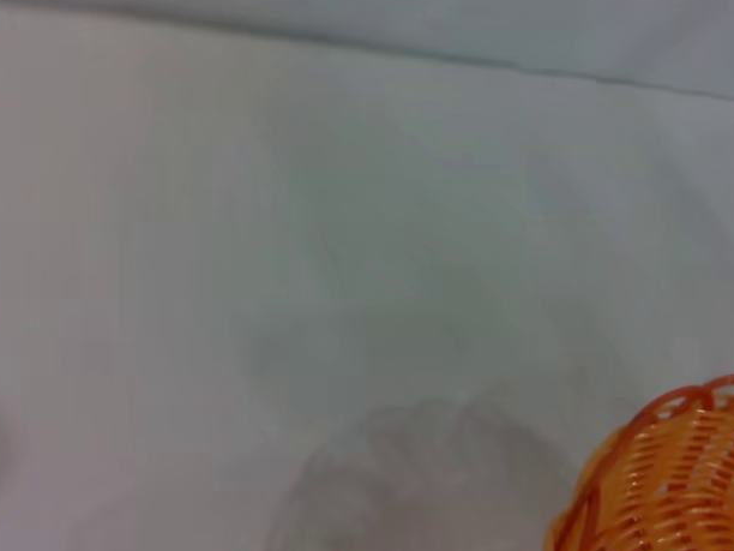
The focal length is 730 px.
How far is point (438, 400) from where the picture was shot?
0.336 metres

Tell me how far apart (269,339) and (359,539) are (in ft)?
0.282

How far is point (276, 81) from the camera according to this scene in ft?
1.260

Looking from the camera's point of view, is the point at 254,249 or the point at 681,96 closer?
the point at 254,249

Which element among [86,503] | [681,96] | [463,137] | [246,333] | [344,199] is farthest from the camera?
[681,96]

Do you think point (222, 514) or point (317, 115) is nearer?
point (222, 514)

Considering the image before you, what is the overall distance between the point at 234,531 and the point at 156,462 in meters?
0.036

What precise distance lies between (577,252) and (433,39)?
160mm

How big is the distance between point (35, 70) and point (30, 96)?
0.015 m

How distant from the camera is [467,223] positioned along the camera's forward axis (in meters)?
0.412

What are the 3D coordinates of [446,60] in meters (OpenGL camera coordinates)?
(0.052, 0.140, -0.481)

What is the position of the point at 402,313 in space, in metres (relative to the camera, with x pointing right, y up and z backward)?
(0.017, -0.018, -0.350)

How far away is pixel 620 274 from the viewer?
0.473 m

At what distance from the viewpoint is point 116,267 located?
28.0 centimetres

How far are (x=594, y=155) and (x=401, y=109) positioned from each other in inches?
6.87

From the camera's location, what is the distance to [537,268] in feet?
1.402

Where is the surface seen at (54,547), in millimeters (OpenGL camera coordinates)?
(-94, -82, -220)

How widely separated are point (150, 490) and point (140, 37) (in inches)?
8.35

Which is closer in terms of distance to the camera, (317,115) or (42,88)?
(42,88)

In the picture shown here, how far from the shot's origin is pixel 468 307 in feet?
1.237

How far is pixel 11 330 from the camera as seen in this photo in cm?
24.6

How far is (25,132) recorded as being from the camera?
0.288 meters

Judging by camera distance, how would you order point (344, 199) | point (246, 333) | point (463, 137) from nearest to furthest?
point (246, 333) < point (344, 199) < point (463, 137)
